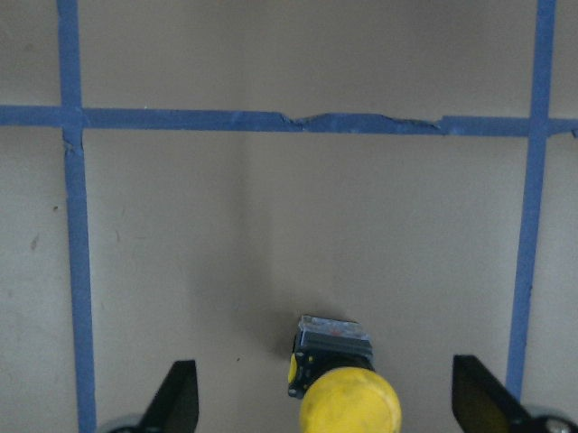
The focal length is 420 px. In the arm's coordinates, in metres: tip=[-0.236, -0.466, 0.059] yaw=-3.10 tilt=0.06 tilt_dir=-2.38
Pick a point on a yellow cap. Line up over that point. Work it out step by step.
Yellow cap: at (349, 400)
Where the gripper would land: (310, 323)
Gap right in the picture ≈ 0.009 m
Gap up in the picture ≈ -0.012 m
Picture right, in the arm's axes = (cos(yaw), sin(yaw)) = (cos(-3.10), sin(-3.10)) = (-0.999, -0.042)
Picture up, in the arm's axes = (-sin(yaw), cos(yaw)) = (0.042, -0.999)
Move = gap right × picture right + gap up × picture up = 0.009 × (-0.999, -0.042) + (-0.012) × (0.042, -0.999) = (-0.009, 0.012) m
New position = tip + move = (-0.236, -0.466) + (-0.009, 0.012) = (-0.245, -0.454) m
Distance to move = √((-0.009)² + 0.012²) = 0.015 m
Lined up before the move (within 0.02 m)? 0.015 < 0.02, so yes
